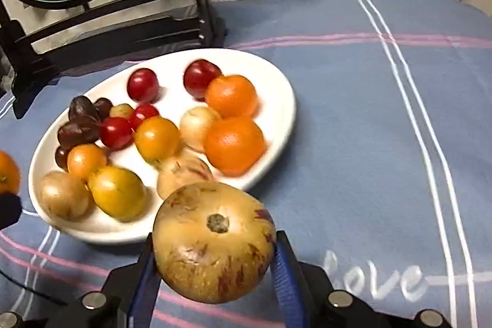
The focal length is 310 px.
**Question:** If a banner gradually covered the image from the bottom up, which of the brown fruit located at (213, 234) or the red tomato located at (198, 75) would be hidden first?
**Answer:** the brown fruit

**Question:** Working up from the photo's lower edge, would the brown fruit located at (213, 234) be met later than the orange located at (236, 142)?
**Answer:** no

